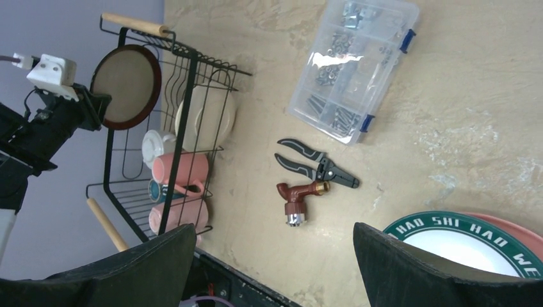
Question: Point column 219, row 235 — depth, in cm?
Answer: 68.0 centimetres

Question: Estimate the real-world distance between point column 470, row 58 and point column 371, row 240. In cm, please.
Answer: 34.4 centimetres

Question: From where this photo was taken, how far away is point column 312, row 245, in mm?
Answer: 508 millimetres

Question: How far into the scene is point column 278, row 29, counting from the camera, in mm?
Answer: 536 millimetres

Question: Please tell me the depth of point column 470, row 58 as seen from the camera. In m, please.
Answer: 0.344 metres

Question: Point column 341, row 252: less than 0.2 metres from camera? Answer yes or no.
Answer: no

